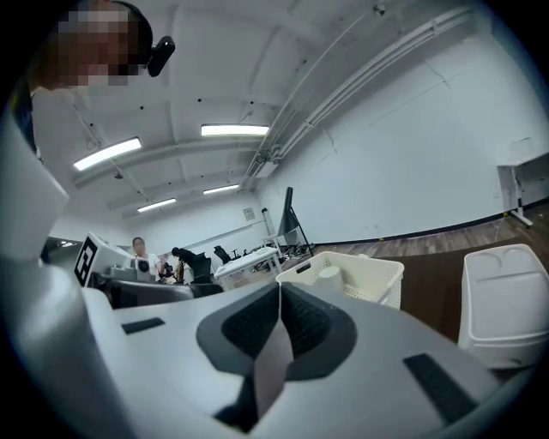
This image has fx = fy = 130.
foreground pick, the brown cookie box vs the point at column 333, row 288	Not in view.
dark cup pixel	Dark cup not found.
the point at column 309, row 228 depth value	3.88 m.
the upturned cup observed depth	0.42 m.
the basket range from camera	0.34 m.
